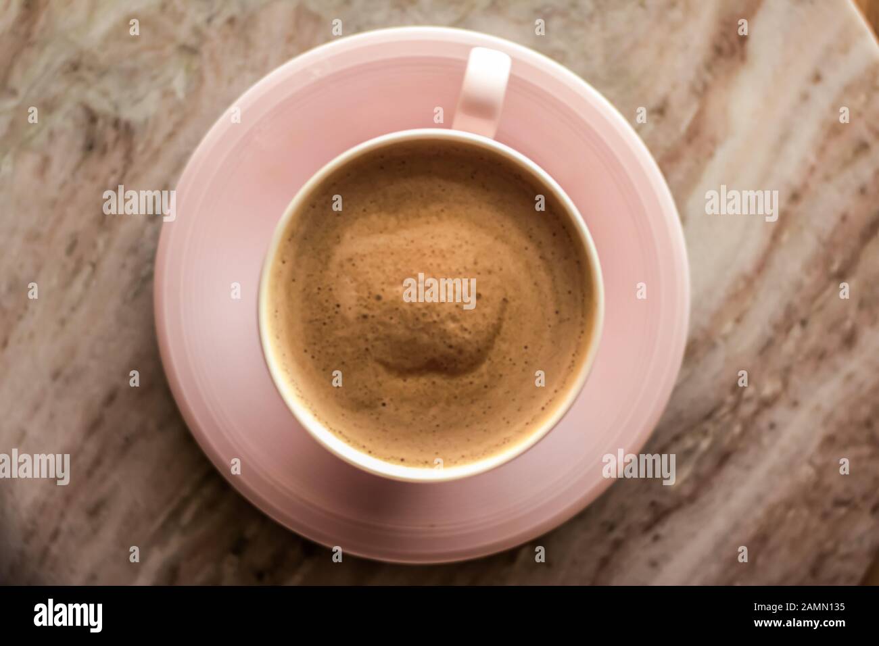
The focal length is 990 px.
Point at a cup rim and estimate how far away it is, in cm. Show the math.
Pixel: (351, 450)
Edges: (368, 471), (491, 139)
Size in pixels = sqrt((491 - 368)**2 + (471 - 139)**2) = 354 px
Real size ~ 8.8 cm
Depth = focal length * real size / size in pixels = 990 * 8.8 / 354 = 24.6 cm
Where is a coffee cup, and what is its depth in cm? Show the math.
Pixel: (398, 315)
Edges: (384, 476), (497, 51)
Size in pixels = sqrt((497 - 384)**2 + (476 - 51)**2) = 440 px
Real size ~ 11.2 cm
Depth = focal length * real size / size in pixels = 990 * 11.2 / 440 = 25.2 cm
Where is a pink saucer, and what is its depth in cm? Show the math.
Pixel: (243, 234)
Edges: (159, 256), (686, 326)
Size in pixels = sqrt((686 - 159)**2 + (326 - 256)**2) = 532 px
Real size ~ 14.7 cm
Depth = focal length * real size / size in pixels = 990 * 14.7 / 532 = 27.4 cm
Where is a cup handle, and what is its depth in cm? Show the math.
Pixel: (483, 92)
Edges: (474, 133), (492, 49)
Size in pixels = sqrt((492 - 474)**2 + (133 - 49)**2) = 86 px
Real size ~ 2.1 cm
Depth = focal length * real size / size in pixels = 990 * 2.1 / 86 = 24.2 cm
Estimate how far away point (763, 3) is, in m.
0.299
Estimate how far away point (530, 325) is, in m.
0.255
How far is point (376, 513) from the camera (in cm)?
27.9
